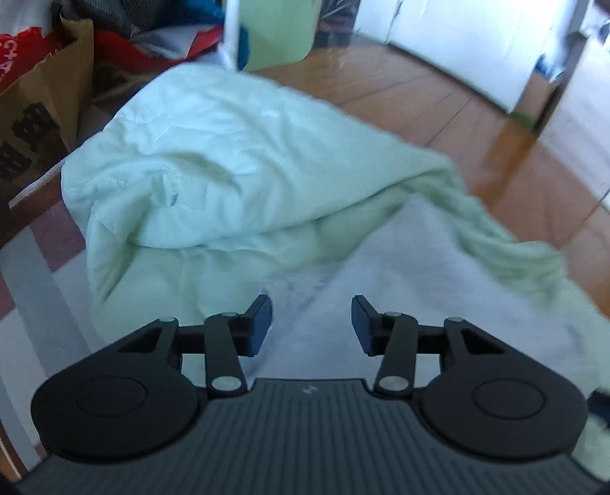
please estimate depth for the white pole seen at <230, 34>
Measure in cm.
34.1 centimeters.

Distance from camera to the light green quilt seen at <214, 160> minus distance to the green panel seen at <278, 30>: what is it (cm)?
-35.5 centimeters.

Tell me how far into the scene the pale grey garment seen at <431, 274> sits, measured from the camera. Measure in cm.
24.1 centimeters.

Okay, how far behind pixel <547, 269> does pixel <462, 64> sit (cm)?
68.9 centimeters.

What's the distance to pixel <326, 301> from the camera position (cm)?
20.7 centimeters.

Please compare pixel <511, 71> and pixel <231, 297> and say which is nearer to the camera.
Pixel <231, 297>.

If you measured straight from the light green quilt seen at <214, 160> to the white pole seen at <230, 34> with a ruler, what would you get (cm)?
28.9 centimeters.

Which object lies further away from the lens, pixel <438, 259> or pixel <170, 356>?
Pixel <438, 259>.

